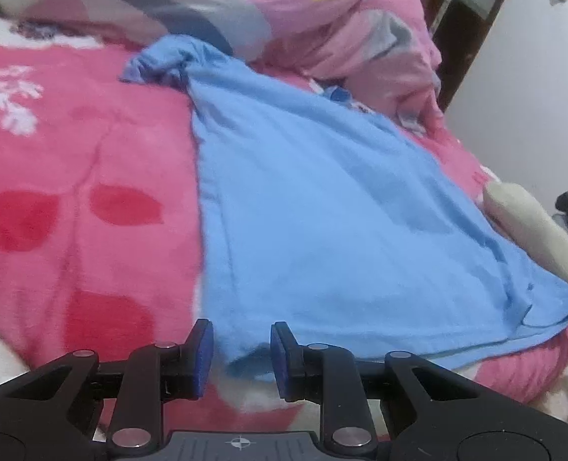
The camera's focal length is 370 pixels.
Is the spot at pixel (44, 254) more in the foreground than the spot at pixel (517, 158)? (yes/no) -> Yes
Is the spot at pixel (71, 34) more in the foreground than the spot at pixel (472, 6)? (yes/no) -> Yes
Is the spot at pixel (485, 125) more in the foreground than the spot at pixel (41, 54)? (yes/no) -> No
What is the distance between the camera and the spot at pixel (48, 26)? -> I'd estimate 0.436 m.
